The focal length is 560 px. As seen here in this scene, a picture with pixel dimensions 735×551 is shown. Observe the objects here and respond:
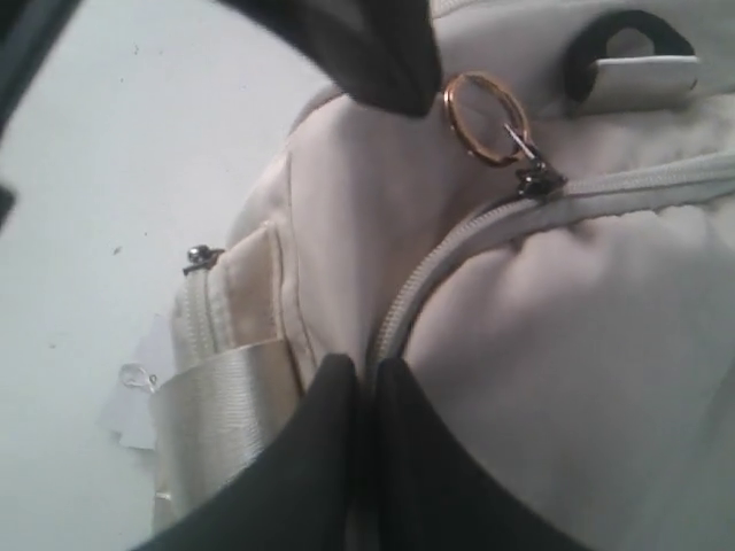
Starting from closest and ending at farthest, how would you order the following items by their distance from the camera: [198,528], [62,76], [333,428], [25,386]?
[198,528]
[333,428]
[25,386]
[62,76]

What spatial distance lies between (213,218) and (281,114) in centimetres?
8.4

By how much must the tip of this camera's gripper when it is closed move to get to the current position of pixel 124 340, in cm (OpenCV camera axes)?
(-11.7, 1.1, 15.7)

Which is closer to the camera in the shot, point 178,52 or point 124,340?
point 124,340

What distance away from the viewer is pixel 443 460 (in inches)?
3.14

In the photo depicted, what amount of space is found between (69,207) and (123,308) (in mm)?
69

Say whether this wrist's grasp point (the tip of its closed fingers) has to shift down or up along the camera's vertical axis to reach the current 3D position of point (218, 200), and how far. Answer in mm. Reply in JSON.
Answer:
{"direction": "up", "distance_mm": 61}

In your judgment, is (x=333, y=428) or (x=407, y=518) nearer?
(x=407, y=518)

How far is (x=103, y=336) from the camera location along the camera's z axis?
278 millimetres

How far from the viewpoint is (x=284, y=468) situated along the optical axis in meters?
0.076

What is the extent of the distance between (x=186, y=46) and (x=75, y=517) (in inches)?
10.80

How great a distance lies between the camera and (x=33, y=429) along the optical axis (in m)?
0.261

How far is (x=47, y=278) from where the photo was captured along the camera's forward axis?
290 mm

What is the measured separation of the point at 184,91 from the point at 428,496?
1.086ft

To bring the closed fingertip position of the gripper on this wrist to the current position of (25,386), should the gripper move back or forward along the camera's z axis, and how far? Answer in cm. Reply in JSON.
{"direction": "forward", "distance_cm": 14.8}

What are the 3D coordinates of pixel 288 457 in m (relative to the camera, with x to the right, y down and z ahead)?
(-0.011, 0.028, 0.079)

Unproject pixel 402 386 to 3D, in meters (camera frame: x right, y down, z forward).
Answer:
(0.007, 0.024, 0.102)

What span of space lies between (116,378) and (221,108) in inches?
6.69

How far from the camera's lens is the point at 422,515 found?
2.59 inches

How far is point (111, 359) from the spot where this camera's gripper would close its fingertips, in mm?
196

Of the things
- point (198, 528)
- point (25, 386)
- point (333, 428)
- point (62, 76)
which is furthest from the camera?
point (62, 76)

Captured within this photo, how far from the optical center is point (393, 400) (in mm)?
97

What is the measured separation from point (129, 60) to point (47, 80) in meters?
0.048

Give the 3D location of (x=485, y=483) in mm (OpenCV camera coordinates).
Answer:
(16, 30, 75)

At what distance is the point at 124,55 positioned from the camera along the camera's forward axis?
35.5 cm

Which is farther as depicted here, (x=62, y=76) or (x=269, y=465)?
(x=62, y=76)

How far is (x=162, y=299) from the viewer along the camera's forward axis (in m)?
0.288
